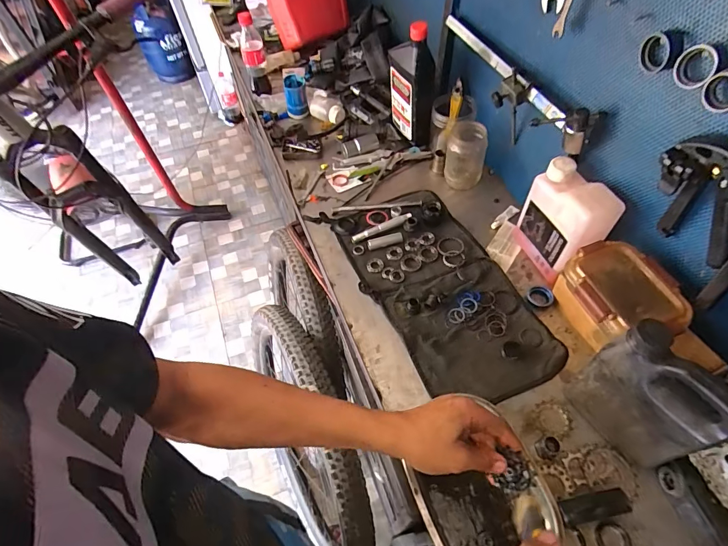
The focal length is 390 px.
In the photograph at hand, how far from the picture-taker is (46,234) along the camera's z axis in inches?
65.14

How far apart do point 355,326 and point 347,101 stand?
58.2 cm

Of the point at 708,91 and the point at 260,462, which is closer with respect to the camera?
the point at 708,91

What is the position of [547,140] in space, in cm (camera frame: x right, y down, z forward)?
(34.4, -24.8, 73.6)

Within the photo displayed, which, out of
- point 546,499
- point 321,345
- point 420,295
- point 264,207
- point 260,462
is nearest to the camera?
point 546,499

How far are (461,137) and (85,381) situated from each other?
716 mm

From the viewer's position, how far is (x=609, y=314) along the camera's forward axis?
492 millimetres

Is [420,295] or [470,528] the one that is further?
[420,295]

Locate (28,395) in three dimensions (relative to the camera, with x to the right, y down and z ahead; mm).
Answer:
(-185, 68, 217)

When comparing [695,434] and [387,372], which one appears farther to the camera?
[387,372]

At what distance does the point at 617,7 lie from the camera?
0.475m

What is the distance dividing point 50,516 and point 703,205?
647mm

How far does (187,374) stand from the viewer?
383mm

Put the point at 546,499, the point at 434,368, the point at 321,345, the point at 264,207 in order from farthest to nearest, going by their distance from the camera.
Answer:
1. the point at 264,207
2. the point at 321,345
3. the point at 434,368
4. the point at 546,499

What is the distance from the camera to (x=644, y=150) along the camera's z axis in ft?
1.670

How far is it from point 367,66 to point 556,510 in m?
0.947

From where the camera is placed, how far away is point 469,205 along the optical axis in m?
0.789

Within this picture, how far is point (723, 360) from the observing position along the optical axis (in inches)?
18.56

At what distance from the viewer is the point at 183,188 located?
6.667ft

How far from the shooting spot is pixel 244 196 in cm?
201.0

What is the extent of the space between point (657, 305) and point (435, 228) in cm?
36.6

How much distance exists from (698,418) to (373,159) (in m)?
0.679

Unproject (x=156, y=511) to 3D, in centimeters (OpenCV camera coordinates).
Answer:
(-14.2, 16.3, 26.9)
